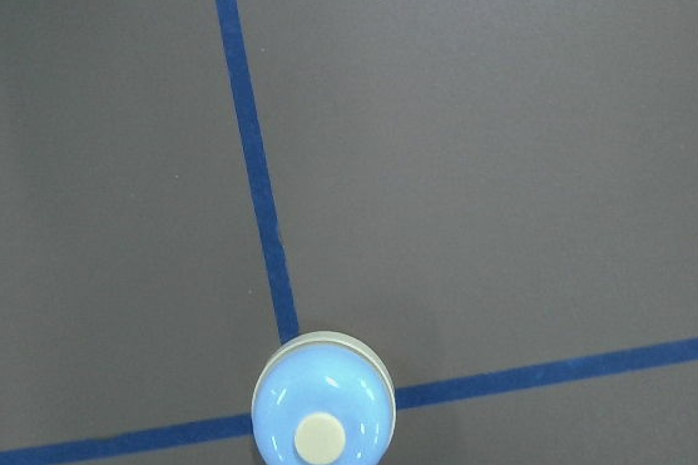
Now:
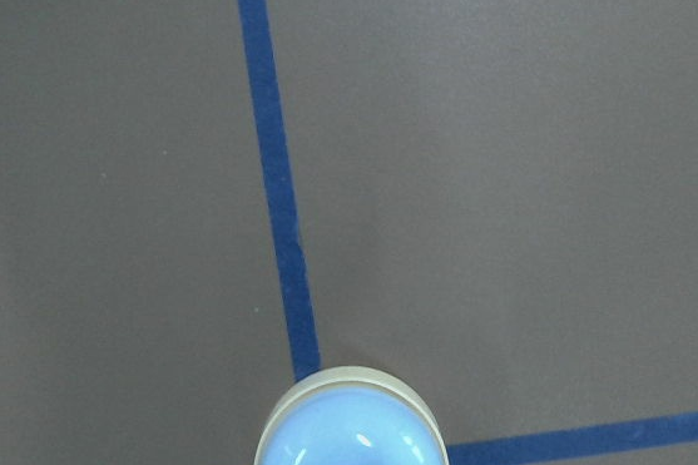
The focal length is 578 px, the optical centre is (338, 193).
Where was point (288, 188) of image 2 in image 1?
[270, 199]
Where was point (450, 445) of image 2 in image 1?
[398, 388]
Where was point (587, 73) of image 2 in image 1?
[492, 103]
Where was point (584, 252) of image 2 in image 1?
[494, 239]
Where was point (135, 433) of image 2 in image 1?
[163, 387]
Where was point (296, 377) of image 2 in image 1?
[281, 340]
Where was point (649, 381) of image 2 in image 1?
[547, 335]
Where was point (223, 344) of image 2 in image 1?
[226, 318]
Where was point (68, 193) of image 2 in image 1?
[105, 210]
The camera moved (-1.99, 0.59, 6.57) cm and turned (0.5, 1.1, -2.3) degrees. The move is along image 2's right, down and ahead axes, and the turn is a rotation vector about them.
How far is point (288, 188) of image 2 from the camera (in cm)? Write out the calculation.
In image 1: (270, 199)
Lens distortion: small
Corrected for the turn = (270, 199) rotated by (-0.5, -1.1, 2.3) degrees = (258, 201)
Disparity in x = 258 - 288 = -30 px
Pixels from centre = 258 - 338 = -80 px
Depth = (focal length · move right - pixels from centre · move ahead) / disparity = (578 · (-1.99) - (-80) · 6.57) / (-30) = (-1150.22 - (-525.6)) / (-30) = -624.62 / (-30) = 20.8 cm
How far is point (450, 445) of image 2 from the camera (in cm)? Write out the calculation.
In image 1: (398, 388)
Lens distortion: small
Corrected for the turn = (398, 388) rotated by (-0.5, -1.1, 2.3) degrees = (379, 395)
Disparity in x = 379 - 450 = -71 px
Pixels from centre = 379 - 338 = 41 px
Depth = (focal length · move right - pixels from centre · move ahead) / disparity = (578 · (-1.99) - 41 · 6.57) / (-71) = (-1150.22 - 269.37) / (-71) = -1419.59 / (-71) = 20.0 cm
